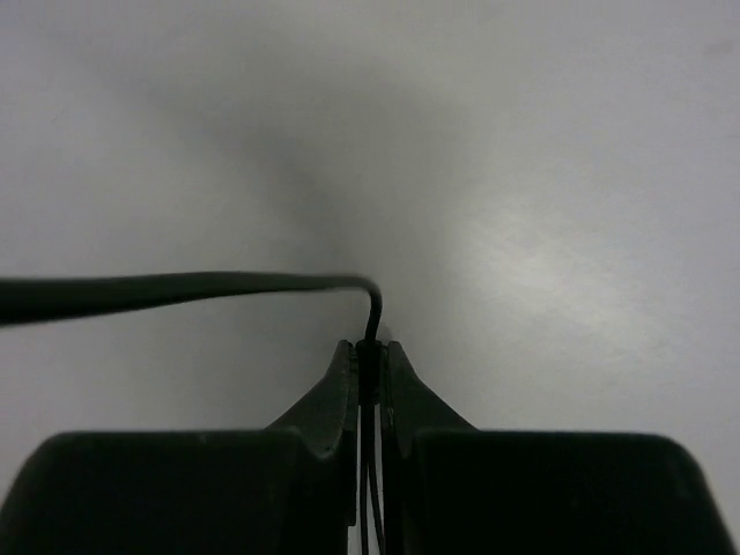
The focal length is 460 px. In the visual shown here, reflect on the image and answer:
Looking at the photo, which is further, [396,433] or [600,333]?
[600,333]

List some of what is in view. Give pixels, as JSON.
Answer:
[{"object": "cable", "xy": [174, 286]}]

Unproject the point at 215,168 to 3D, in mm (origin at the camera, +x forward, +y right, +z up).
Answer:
(148, -52, 37)

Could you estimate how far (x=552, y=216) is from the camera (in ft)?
0.47

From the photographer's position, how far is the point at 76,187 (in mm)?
152

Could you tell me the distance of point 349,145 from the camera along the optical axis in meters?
0.14

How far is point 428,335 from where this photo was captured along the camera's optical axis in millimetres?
151

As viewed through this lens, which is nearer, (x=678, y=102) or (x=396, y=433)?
(x=396, y=433)

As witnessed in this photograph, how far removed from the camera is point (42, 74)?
14.7 centimetres

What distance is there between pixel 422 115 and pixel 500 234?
4.5 centimetres

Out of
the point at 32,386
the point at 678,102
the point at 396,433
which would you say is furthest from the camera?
the point at 32,386

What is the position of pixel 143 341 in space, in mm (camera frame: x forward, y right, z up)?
(158, -81, -21)

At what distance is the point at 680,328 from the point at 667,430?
0.115 ft

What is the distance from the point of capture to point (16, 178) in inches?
6.02

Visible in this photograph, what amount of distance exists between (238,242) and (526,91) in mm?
103

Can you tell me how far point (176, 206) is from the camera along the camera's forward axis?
5.92 inches

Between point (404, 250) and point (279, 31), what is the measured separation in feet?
0.26

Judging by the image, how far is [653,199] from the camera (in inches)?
5.50
